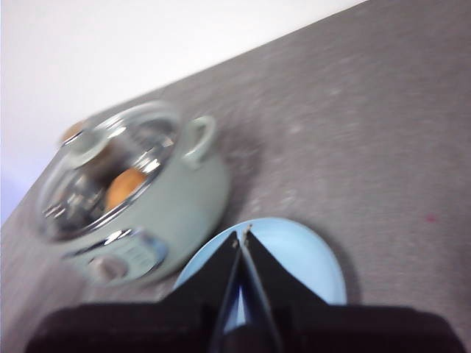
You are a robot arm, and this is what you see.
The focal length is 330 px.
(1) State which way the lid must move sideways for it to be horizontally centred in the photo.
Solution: right
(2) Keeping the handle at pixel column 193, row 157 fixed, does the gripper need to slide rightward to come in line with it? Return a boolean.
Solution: False
